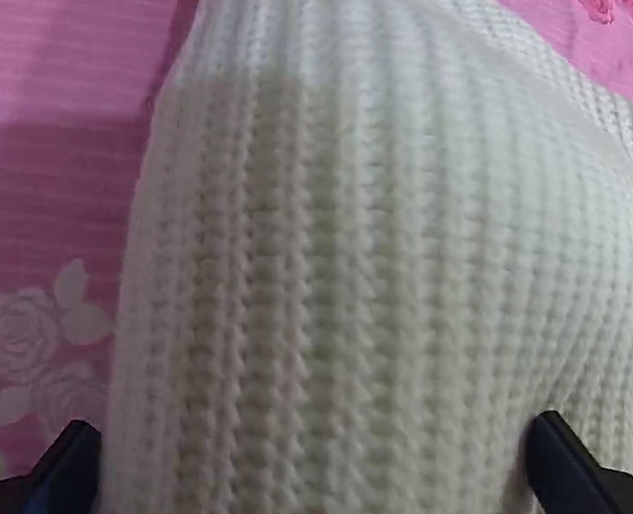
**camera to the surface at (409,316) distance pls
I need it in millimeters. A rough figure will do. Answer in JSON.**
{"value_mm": 88}

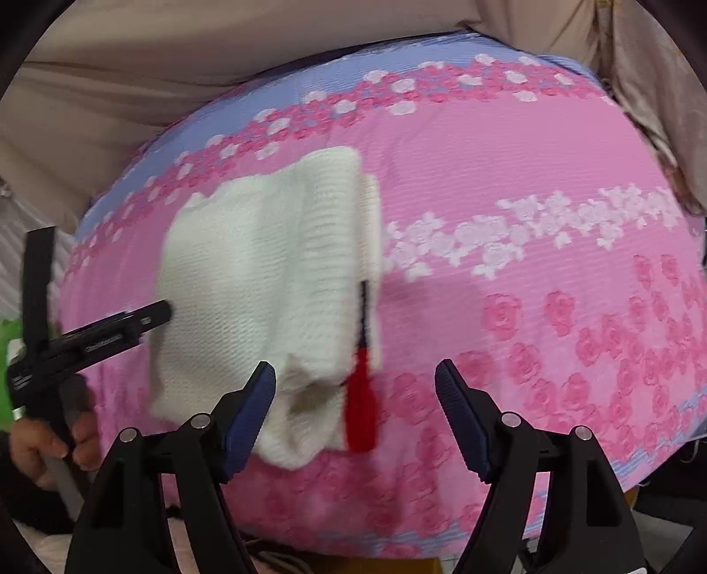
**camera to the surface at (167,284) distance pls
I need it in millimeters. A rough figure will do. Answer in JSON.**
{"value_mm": 208}

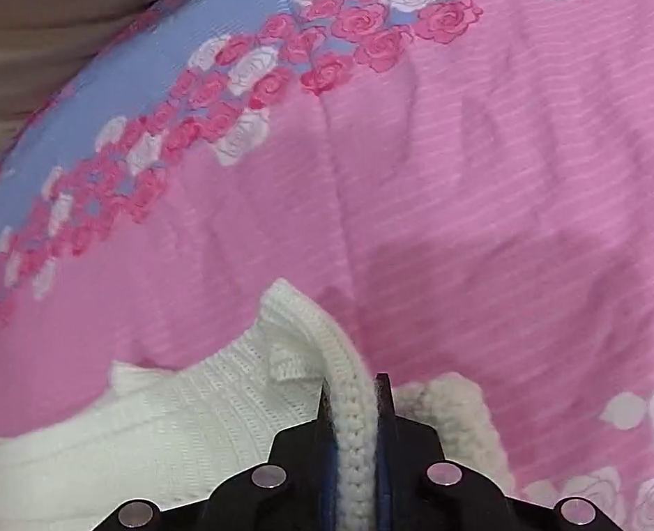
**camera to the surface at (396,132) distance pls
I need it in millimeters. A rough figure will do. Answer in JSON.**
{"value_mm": 168}

